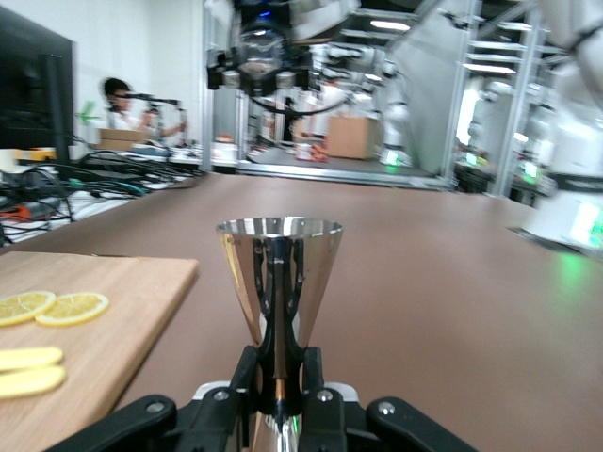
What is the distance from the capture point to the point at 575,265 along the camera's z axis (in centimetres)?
65.2

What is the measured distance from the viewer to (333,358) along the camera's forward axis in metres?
0.323

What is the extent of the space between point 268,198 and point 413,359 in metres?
0.791

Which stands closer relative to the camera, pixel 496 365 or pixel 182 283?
pixel 496 365

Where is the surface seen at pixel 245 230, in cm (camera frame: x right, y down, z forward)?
(-2.3, 0.0, 14.0)

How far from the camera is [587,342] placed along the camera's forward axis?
0.383 meters

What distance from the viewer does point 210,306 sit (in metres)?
0.400

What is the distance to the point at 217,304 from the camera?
0.406m

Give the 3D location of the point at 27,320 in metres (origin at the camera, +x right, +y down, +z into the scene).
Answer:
(-0.235, 0.076, 0.306)

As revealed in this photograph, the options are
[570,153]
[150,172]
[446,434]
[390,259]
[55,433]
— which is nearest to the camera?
[446,434]

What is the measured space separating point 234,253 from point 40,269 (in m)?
0.409

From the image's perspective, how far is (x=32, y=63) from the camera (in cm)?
90.6

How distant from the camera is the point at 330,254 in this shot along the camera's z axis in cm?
12.1

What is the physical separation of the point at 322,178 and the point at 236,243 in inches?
74.70

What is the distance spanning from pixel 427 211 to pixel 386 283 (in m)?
0.616

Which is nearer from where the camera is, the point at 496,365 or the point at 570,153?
the point at 496,365

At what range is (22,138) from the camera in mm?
893

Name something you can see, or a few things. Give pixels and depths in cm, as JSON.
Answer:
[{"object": "open cone", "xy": [280, 274], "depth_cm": 11.3}]
